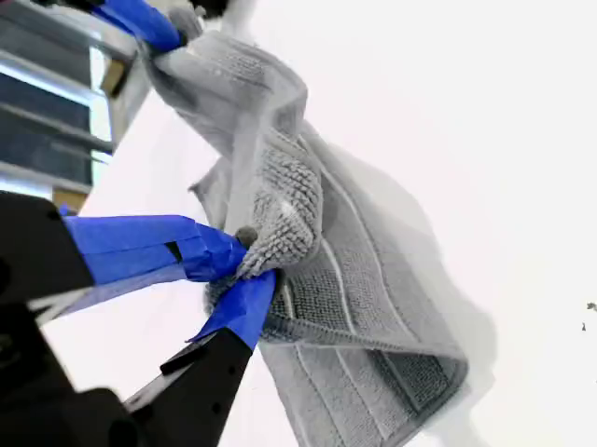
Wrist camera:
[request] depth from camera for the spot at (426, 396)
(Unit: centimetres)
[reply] 20.4 cm
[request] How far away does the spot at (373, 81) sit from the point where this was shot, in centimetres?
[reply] 29.8 cm
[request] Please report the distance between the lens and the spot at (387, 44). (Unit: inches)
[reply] 11.6 in
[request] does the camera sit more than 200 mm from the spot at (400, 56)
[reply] yes
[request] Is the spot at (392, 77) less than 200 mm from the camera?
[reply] no
